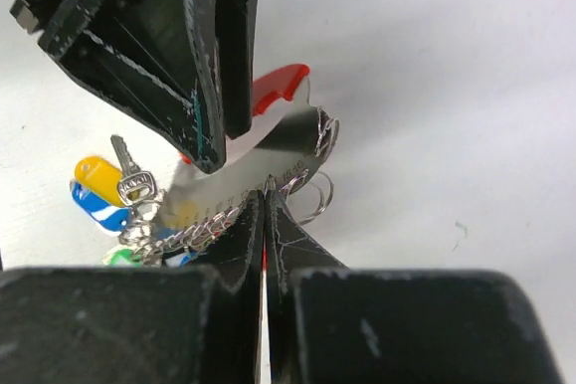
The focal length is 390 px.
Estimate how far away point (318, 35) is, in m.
0.276
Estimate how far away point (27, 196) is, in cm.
27.4
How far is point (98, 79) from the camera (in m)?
0.157
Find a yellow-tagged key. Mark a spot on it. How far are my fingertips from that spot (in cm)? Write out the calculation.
Where the fingertips would meet: pixel (265, 197), depth ≈ 14.9 cm
Yellow-tagged key: pixel (95, 172), depth ≈ 26.8 cm
Forward = object depth - fingertip depth = 26.8 - 14.9 = 11.9 cm
Right of the fingertips ≈ -12.0 cm
Down from the fingertips ≈ -0.4 cm
Total distance = sqrt(forward^2 + right^2 + down^2) = sqrt(11.9^2 + (-12.0)^2 + (-0.4)^2) = 16.9 cm
